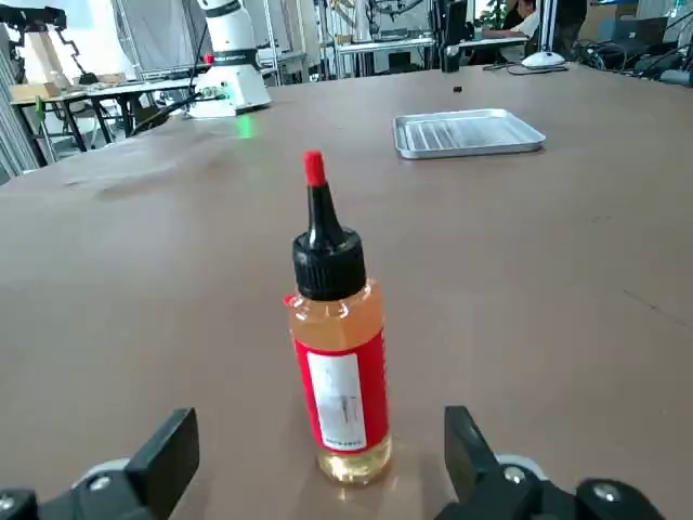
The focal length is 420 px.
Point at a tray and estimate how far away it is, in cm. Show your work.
Position in the image: (470, 132)
Edges: (394, 138), (533, 128)
Apparent span = sqrt((533 - 394)^2 + (138 - 128)^2) = 139 px
True span: about 20.2 cm
Depth = focal length * true span / apparent span = 420 * 20.2 / 139 = 61.0 cm
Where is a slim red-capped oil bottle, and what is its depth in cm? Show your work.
Position in the image: (336, 306)
Edges: (289, 321), (382, 314)
Apparent span = sqrt((382 - 289)^2 + (321 - 314)^2) = 93 px
True span: about 3.1 cm
Depth = focal length * true span / apparent span = 420 * 3.1 / 93 = 14.0 cm
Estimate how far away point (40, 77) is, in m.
2.880
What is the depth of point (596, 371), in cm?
20.8
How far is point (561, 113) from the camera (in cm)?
74.0
